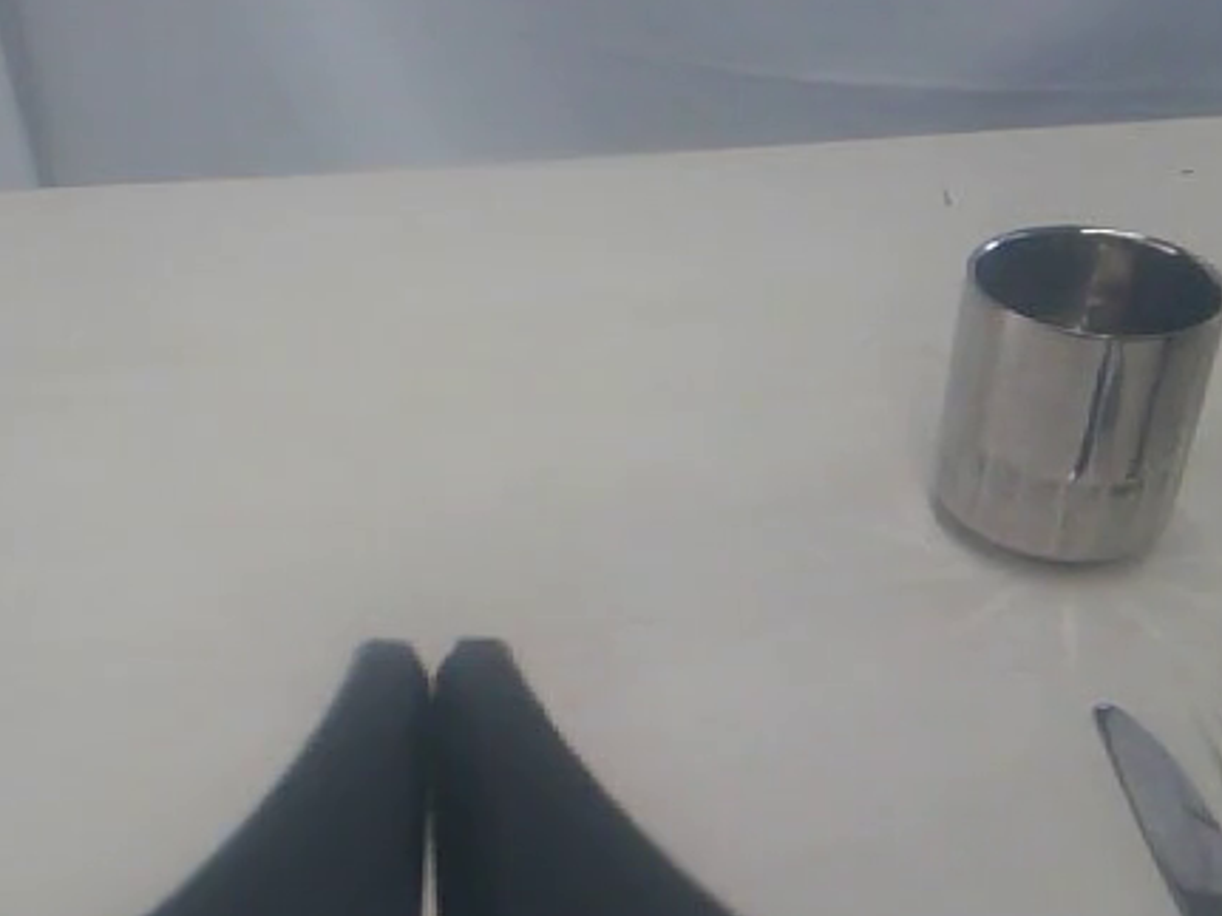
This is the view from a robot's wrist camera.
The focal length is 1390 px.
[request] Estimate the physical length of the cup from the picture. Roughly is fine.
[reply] 10 cm
